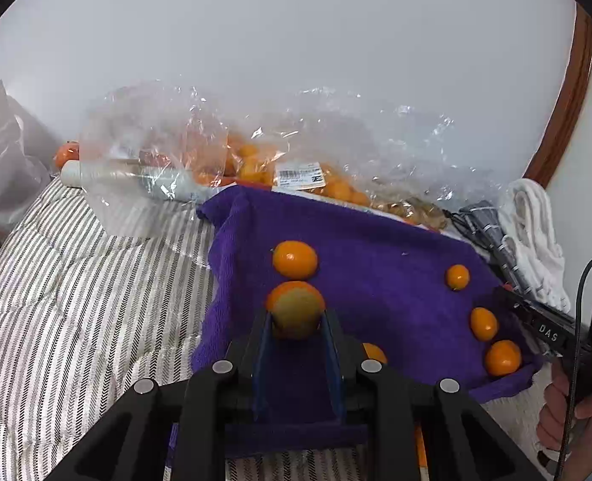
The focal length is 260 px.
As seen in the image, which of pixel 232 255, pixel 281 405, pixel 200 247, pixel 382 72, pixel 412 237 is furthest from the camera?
pixel 382 72

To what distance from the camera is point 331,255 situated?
25.3cm

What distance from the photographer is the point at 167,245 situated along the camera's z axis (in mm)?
207

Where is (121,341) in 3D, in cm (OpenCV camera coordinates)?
(-11.4, 6.5, 13.2)

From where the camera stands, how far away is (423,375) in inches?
6.94

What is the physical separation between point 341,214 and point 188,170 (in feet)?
0.525

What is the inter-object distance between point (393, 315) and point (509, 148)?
21.55 inches

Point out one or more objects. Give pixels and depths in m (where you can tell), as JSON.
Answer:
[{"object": "purple towel", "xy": [384, 262], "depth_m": 0.275}, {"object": "white roll", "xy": [130, 177], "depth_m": 0.216}, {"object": "striped grey-and-white bedcover", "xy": [71, 287]}, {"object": "loose orange fruit", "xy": [295, 258], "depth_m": 0.201}, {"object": "plain pale wall", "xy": [300, 33], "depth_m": 0.273}, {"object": "orange-and-greenish kumquat", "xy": [295, 308], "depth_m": 0.157}]

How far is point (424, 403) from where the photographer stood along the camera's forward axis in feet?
0.201

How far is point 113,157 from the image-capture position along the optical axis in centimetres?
21.0

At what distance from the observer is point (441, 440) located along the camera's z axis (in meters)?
0.046

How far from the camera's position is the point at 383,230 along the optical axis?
0.932 feet

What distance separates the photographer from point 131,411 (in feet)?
0.166

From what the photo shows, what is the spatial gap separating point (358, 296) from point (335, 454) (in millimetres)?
136

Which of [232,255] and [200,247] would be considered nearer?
[232,255]

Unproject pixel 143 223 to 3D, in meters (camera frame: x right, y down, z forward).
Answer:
(-0.143, -0.017, 0.215)

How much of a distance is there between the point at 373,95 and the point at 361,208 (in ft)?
0.635

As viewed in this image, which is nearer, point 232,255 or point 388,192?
point 232,255
